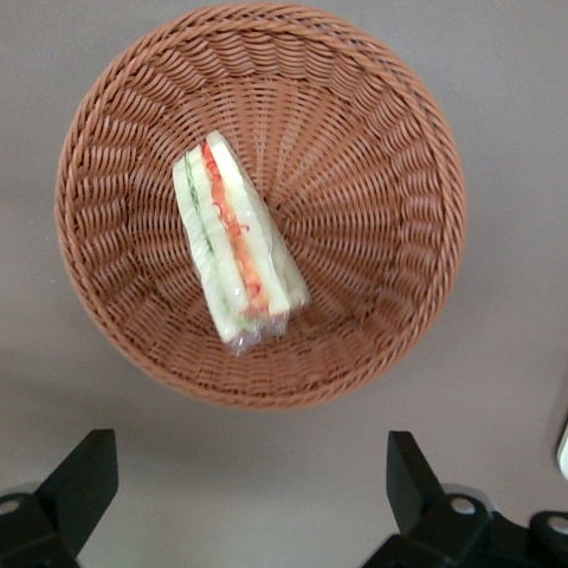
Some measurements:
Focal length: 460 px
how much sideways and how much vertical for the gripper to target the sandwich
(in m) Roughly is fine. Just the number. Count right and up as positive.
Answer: -0.02, 0.05
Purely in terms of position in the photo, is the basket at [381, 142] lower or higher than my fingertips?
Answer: higher
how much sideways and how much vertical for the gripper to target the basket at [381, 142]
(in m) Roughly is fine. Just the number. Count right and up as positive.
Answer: 0.08, 0.13
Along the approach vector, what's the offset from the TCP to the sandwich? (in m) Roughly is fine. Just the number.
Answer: 0.13
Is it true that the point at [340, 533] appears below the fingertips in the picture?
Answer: yes
